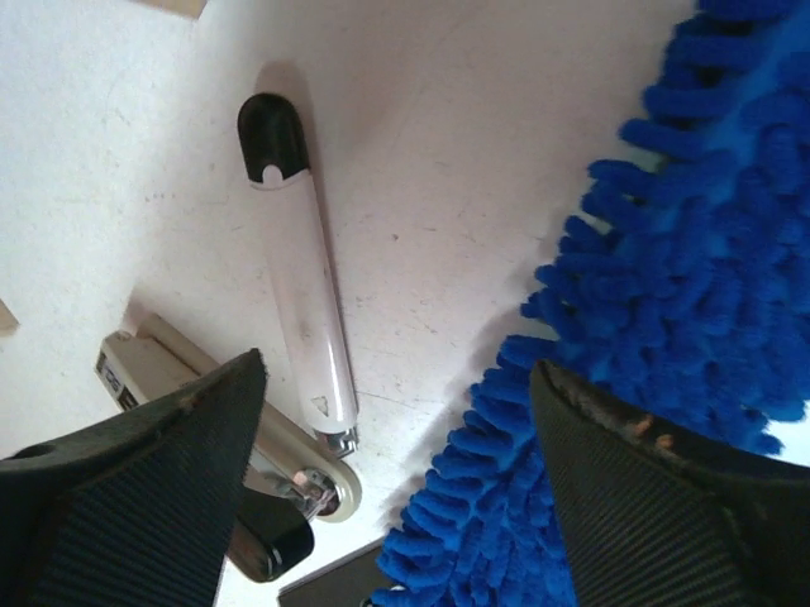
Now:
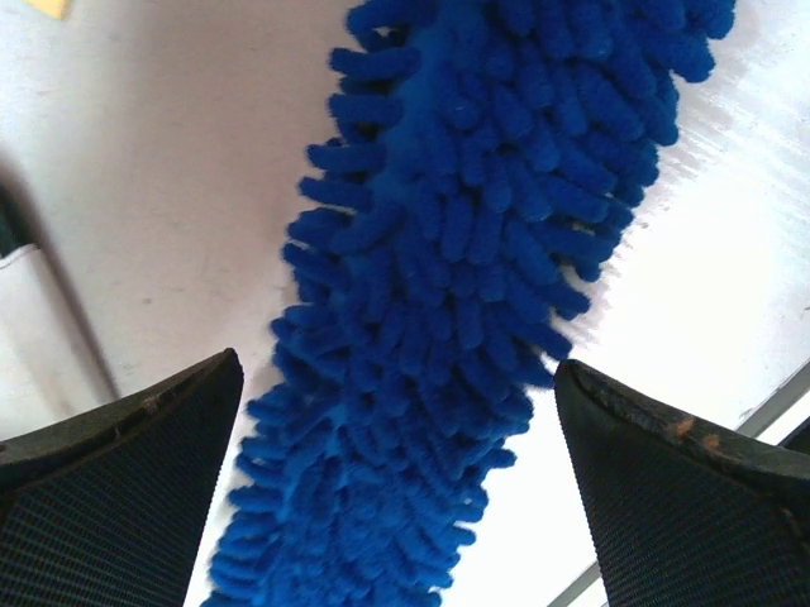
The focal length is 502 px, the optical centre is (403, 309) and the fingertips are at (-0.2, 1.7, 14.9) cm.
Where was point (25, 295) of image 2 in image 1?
[294, 217]
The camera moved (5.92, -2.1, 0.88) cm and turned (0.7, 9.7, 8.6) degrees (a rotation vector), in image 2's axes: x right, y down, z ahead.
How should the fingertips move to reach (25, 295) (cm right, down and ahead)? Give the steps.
In image 1: (294, 217)
Lens distortion: small
Corrected for the turn = (294, 217) rotated by (-0.7, -9.7, -8.6) degrees = (188, 243)
Parallax in x = 188 - 25 = 163 px
Pixels from centre = 188 - 403 = -215 px
Depth = (focal length · move right - pixels from centre · move ahead) / parallax = (502 · 5.92 - (-215) · 0.88) / 163 = (2971.84 - (-189.2)) / 163 = 3161.04 / 163 = 19.4 cm
Right of the camera ≈ -14.8 cm
Down from the camera ≈ -0.5 cm
From the fingertips = (right, down, depth) - fingertips = (-14.8, -0.5, 19.4) - (-0.2, 1.7, 14.9) = (-14.6, -2.2, 4.5) cm
Between the fingers? no
